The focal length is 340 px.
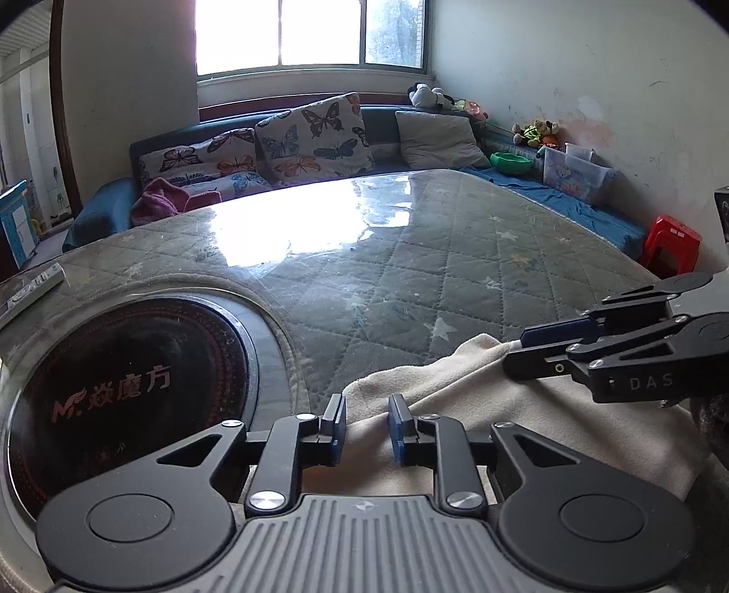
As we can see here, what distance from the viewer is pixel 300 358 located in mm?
214

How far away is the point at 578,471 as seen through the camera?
0.062m

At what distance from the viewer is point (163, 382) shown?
19.7cm

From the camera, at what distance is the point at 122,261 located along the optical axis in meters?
0.324

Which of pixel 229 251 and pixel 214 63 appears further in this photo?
pixel 214 63

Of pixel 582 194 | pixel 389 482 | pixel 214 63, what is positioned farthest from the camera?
pixel 214 63

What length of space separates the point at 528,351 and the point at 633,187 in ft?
6.806

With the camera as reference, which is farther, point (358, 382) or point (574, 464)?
point (358, 382)

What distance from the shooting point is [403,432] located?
105 mm

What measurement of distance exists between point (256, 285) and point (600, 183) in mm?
1932

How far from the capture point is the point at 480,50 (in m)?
1.893

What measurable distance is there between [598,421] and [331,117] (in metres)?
1.846

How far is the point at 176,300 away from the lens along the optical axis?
26.6 cm

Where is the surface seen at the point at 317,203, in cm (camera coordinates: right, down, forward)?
(-6.5, -16.0, 43.8)

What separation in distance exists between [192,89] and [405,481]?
6.458 ft

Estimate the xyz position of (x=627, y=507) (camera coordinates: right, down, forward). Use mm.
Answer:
(55, 39, 47)

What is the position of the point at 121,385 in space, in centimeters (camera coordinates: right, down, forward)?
(-17.3, 4.6, 19.1)

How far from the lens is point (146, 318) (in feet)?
0.813

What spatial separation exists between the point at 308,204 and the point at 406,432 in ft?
1.299

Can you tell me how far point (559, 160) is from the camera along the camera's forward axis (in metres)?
1.570

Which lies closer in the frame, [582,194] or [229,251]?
[229,251]

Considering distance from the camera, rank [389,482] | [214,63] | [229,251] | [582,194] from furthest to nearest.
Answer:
[214,63] → [582,194] → [229,251] → [389,482]

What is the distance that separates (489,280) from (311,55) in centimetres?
272.6
